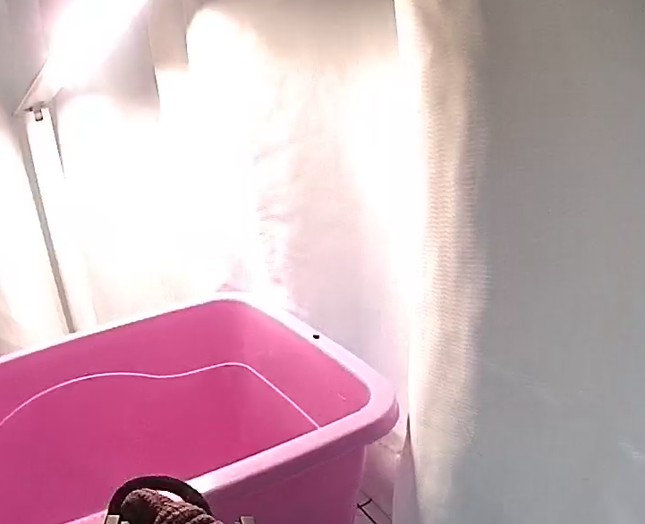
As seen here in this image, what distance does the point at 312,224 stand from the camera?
1.392 feet

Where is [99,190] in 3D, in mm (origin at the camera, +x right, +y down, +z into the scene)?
(-248, -90, 595)

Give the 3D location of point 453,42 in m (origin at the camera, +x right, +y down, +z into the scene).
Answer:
(0.056, -0.089, 0.205)

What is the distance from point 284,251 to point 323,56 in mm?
156

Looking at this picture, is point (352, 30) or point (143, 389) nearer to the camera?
point (352, 30)

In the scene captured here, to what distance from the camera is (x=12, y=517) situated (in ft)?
1.347

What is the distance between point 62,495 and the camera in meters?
0.438

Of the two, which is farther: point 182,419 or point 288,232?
point 182,419

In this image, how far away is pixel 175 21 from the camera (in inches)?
18.61

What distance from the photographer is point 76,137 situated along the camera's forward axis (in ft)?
1.872

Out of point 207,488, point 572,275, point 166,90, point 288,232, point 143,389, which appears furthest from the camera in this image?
point 166,90

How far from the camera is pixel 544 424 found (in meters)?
0.236

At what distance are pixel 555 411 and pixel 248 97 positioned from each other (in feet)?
0.972

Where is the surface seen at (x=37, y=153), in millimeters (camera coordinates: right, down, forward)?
(-308, -138, 557)

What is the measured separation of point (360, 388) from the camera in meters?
0.355

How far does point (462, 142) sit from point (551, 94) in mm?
44

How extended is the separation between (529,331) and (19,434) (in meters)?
0.416

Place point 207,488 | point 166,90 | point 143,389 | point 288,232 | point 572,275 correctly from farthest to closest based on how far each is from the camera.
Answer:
point 166,90 → point 143,389 → point 288,232 → point 207,488 → point 572,275

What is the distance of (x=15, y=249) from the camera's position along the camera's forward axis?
1.819ft

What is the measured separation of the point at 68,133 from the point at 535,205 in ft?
1.718

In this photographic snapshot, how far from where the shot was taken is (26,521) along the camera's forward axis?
0.420 metres

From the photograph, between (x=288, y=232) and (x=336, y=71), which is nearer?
(x=336, y=71)

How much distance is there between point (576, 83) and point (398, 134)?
7.72 inches
